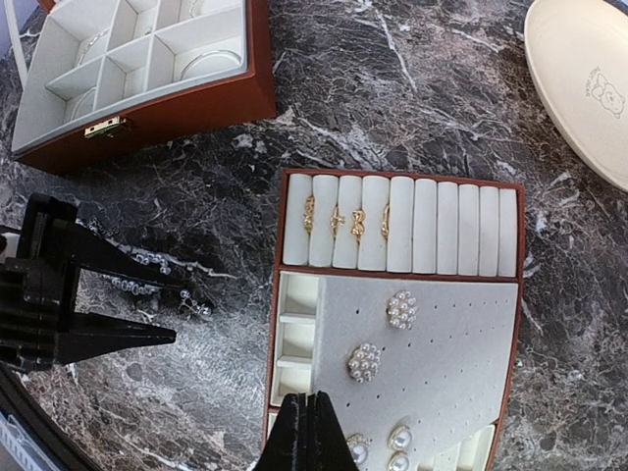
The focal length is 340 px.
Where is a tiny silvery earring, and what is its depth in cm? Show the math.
Pixel: (402, 304)
Edges: (401, 291), (401, 329)
Size in the image = 329 - 291 = 38 px
True size: about 1.4 cm
Depth = focal length * true size / size in the image = 340 * 1.4 / 38 = 12.5 cm
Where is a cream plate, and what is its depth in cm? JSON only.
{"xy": [570, 93], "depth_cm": 19.8}
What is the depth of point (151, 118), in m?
0.207
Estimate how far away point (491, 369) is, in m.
0.149
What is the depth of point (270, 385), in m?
0.192
